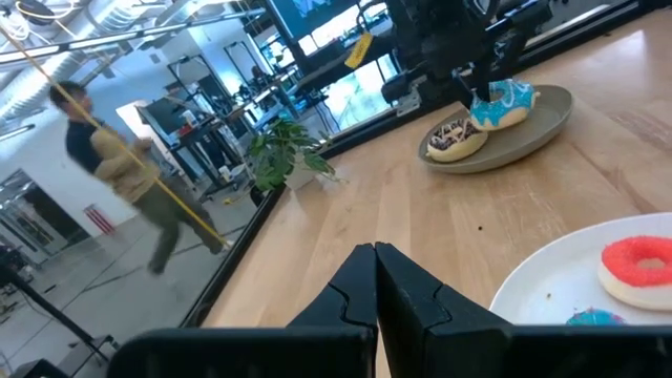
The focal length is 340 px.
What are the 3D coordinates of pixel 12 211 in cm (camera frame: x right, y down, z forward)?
(-350.4, 20.6, 361.1)

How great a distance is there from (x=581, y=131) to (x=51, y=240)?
494.8 centimetres

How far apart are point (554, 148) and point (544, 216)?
0.370 feet

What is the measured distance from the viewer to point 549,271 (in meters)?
0.238

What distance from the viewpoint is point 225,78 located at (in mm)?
4102

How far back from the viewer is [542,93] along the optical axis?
1.441 feet

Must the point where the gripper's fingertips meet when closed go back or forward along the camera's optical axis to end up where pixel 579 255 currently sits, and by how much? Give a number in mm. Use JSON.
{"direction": "forward", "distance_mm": 127}

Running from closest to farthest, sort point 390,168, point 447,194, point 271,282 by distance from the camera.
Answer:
1. point 447,194
2. point 271,282
3. point 390,168

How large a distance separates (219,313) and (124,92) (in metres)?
4.184

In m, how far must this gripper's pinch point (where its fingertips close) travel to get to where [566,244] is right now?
0.206

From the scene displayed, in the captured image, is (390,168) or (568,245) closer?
(568,245)

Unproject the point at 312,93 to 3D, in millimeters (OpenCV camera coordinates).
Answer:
(-90, -336, 1163)

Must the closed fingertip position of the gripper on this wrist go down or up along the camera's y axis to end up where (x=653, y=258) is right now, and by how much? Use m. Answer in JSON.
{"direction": "down", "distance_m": 0.021}

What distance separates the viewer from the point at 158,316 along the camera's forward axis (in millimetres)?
2282

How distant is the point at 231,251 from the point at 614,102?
1.821ft

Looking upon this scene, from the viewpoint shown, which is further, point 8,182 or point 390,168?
point 8,182

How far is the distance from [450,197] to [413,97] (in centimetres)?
37.0

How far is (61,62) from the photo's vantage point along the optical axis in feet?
11.349

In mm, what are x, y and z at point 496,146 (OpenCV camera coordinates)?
(194, -56, 417)

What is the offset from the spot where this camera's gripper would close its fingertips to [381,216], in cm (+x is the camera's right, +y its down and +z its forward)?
(4.4, 1.2, 32.3)

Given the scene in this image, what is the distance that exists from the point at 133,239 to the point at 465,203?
4516 millimetres

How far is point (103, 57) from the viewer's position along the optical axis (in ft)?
11.769

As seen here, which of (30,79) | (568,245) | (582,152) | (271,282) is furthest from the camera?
(30,79)

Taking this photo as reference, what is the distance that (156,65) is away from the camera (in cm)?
382.3

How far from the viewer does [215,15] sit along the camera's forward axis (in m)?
4.004

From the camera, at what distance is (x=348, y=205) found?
1.679 feet

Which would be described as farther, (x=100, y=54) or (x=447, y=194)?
(x=100, y=54)
